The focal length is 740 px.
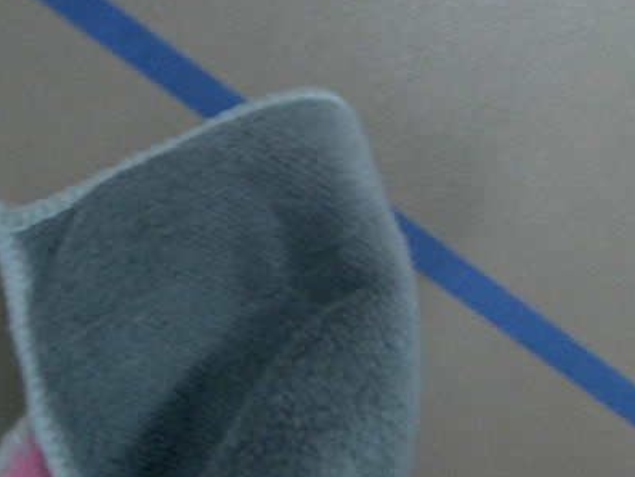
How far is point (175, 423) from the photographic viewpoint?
18.4 centimetres

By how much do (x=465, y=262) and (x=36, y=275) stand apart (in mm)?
112

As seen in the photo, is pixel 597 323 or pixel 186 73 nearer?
pixel 186 73

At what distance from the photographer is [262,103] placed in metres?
0.19

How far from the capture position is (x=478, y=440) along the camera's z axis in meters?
0.21

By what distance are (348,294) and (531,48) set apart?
0.08 m

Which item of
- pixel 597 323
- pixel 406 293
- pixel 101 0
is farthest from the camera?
pixel 597 323

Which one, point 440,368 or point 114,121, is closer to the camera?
point 114,121

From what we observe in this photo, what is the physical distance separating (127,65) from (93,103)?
1.3 centimetres

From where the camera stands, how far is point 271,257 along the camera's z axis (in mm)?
188

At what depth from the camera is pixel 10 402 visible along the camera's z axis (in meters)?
0.18

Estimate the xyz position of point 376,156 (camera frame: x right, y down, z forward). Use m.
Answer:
(0.015, -0.022, 0.195)

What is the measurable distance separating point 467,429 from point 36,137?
13.8 cm

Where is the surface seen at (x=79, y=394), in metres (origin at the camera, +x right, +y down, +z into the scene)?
(-0.058, 0.038, 0.181)

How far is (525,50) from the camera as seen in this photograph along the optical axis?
0.20 meters

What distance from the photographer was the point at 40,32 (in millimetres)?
172

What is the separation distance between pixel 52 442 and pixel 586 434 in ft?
0.48

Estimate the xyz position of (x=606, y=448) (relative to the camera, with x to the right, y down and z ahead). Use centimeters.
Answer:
(8.3, 6.0, 22.2)

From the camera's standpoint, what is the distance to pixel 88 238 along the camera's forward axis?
17.9 cm

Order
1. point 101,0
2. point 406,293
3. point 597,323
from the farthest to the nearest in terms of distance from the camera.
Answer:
point 597,323 → point 406,293 → point 101,0

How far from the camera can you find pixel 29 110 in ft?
0.57

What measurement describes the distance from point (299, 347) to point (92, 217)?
0.06 m
